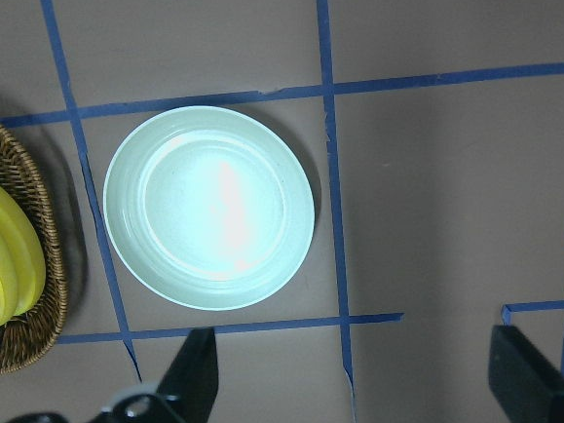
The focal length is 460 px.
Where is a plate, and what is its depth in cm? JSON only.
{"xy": [207, 205], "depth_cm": 44.3}
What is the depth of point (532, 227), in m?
0.453
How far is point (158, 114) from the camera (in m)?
0.403
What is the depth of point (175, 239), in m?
0.453
